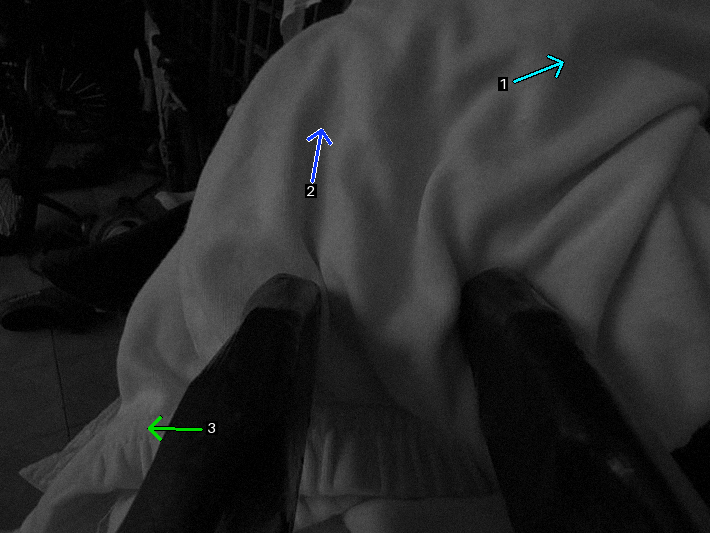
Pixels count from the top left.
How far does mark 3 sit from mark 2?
0.095 m.
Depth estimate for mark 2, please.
0.115 m.
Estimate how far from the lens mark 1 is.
0.102 m.
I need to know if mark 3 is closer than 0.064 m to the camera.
No.
